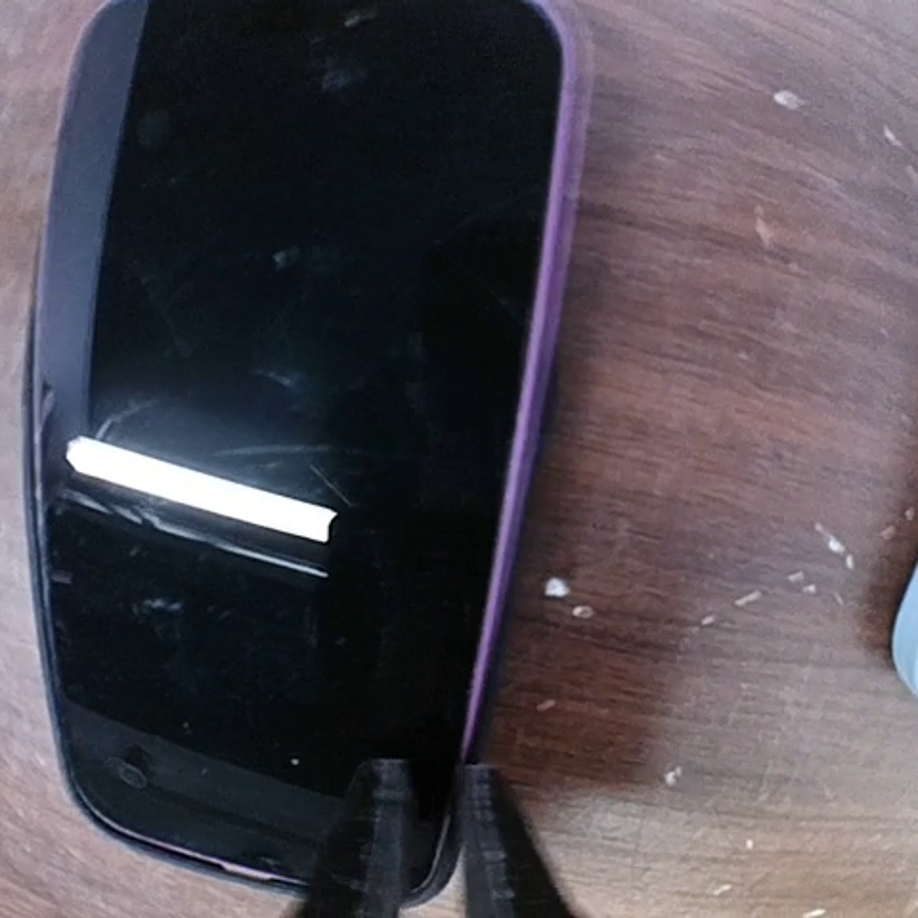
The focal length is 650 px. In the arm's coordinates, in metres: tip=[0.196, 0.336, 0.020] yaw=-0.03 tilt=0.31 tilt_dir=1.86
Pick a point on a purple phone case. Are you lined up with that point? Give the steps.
Purple phone case: at (96, 96)
Spot straight below the gripper: (437, 800)
Error right in the image ≈ -0.047 m
Error up in the image ≈ 0.109 m
Image right, in the arm's axes = (cos(yaw), sin(yaw)) = (cos(-0.03), sin(-0.03)) = (1.000, -0.030)
Image up, in the arm's axes = (-sin(yaw), cos(yaw)) = (0.030, 1.000)
Move = error right × image right + error up × image up = -0.047 × (1.000, -0.030) + 0.109 × (0.030, 1.000) = (-0.044, 0.110) m
Target = tip + move = (0.196, 0.336) + (-0.044, 0.110) = (0.152, 0.446) m
Length of the move = √((-0.044)² + 0.110²) = 0.118 m
Lined up (within 0.02 m)? 0.118 ≥ 0.02, so no
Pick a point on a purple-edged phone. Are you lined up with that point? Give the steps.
Purple-edged phone: at (308, 228)
Spot straight below the gripper: (437, 800)
Error right in the image ≈ -0.015 m
Error up in the image ≈ 0.085 m
Image right, in the arm's axes = (cos(yaw), sin(yaw)) = (cos(-0.03), sin(-0.03)) = (1.000, -0.030)
Image up, in the arm's axes = (-sin(yaw), cos(yaw)) = (0.030, 1.000)
Move = error right × image right + error up × image up = -0.015 × (1.000, -0.030) + 0.085 × (0.030, 1.000) = (-0.012, 0.085) m
Target = tip + move = (0.196, 0.336) + (-0.012, 0.085) = (0.184, 0.421) m
Length of the move = √((-0.012)² + 0.085²) = 0.086 m
Lined up (within 0.02 m)? 0.086 ≥ 0.02, so no
